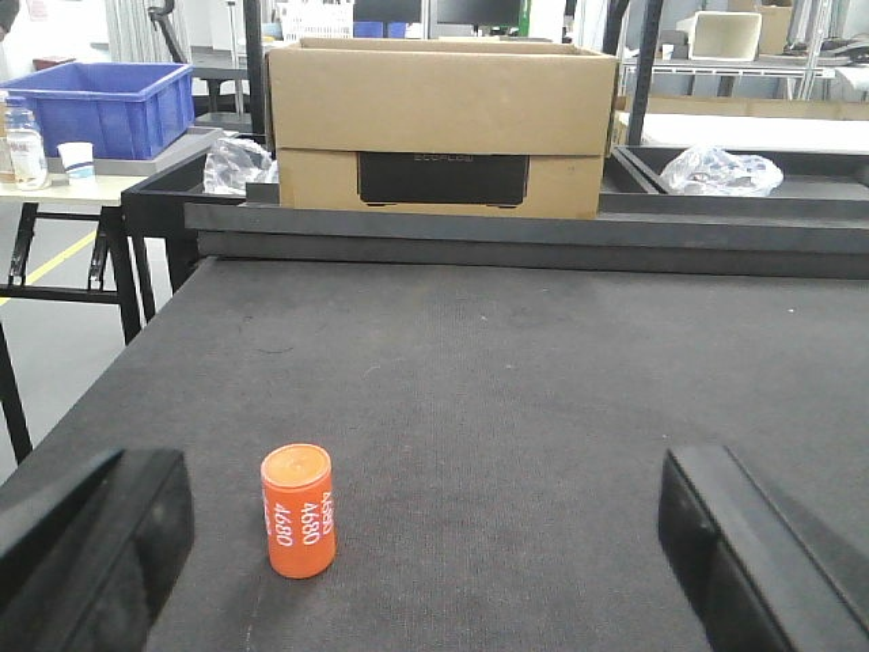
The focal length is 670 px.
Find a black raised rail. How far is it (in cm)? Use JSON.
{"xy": [545, 232], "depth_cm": 95.6}
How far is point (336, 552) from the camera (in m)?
0.48
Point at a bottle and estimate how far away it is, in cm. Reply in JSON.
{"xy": [21, 143], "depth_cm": 136.5}
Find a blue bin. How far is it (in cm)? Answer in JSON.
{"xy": [101, 106], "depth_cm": 149.6}
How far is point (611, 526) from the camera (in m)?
0.52
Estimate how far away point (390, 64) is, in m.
0.88
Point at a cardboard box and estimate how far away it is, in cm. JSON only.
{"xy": [439, 129], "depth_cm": 92.1}
